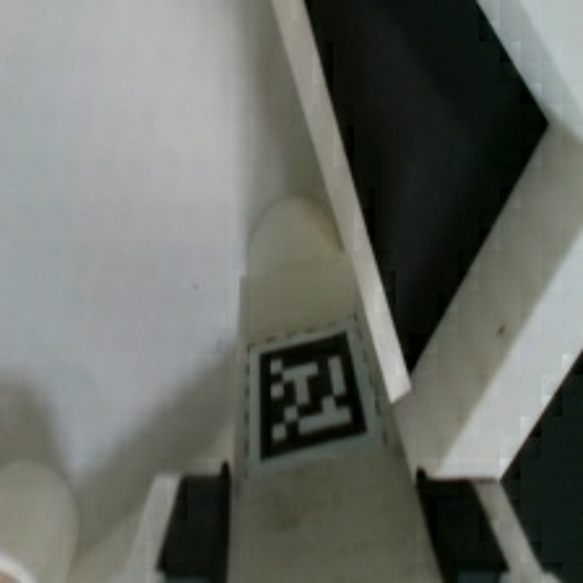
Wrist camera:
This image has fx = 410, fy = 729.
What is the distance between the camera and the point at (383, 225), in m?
0.144 meters

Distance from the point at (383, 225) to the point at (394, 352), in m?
0.027 meters

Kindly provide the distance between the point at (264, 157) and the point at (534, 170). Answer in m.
0.089 meters

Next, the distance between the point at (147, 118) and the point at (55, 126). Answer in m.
0.027 meters

